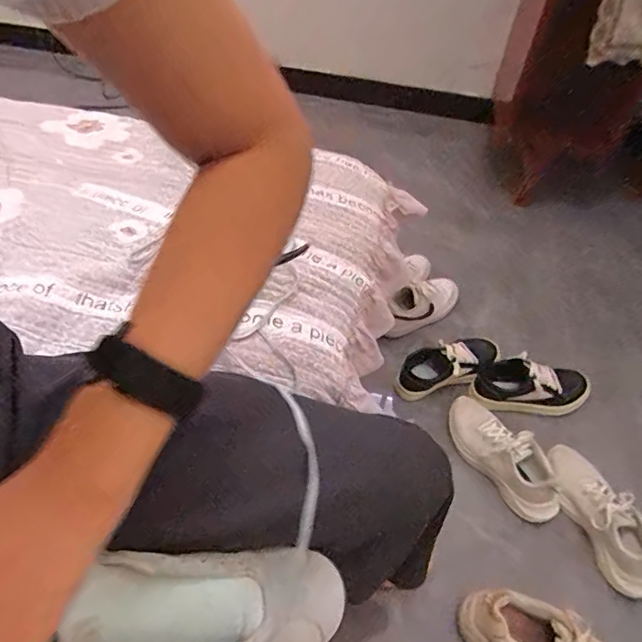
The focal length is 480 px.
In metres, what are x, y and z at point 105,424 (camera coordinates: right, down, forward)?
(-0.103, 0.050, 0.231)

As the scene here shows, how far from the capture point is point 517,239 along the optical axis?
1286 mm

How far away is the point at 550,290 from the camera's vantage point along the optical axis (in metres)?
1.29

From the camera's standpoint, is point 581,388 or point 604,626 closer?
point 604,626

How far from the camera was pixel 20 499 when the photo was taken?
21.3 centimetres

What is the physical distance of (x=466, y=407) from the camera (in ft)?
3.13

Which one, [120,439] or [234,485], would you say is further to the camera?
[234,485]

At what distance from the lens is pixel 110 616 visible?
28.7 cm

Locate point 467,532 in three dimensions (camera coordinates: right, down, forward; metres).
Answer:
(0.260, 0.376, 0.856)

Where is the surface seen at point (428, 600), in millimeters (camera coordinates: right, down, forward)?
(170, 441, 761)

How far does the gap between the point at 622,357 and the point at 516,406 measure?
0.48 meters

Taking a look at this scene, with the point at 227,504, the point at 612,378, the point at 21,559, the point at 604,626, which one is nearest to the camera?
the point at 21,559

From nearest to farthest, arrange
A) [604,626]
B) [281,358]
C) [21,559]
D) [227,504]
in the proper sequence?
[21,559], [227,504], [281,358], [604,626]

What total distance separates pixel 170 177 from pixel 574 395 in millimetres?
906

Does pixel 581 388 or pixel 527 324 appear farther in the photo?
pixel 527 324

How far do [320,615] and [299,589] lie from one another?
2.3 centimetres

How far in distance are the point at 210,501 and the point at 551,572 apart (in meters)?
0.71

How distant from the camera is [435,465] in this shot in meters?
0.43

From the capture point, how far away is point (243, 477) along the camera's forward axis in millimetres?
353

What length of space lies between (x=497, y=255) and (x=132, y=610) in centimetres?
128.6

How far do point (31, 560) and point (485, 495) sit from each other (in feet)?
2.74

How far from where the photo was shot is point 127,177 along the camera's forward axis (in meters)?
0.71

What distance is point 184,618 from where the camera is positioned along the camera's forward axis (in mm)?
310
